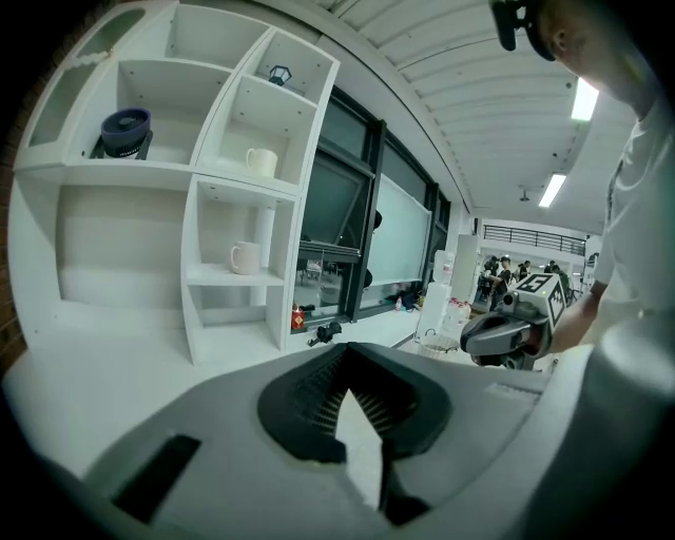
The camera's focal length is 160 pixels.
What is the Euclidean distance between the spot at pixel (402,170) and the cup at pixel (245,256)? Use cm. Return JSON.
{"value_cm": 235}
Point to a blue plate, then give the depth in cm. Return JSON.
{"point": null, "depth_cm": null}
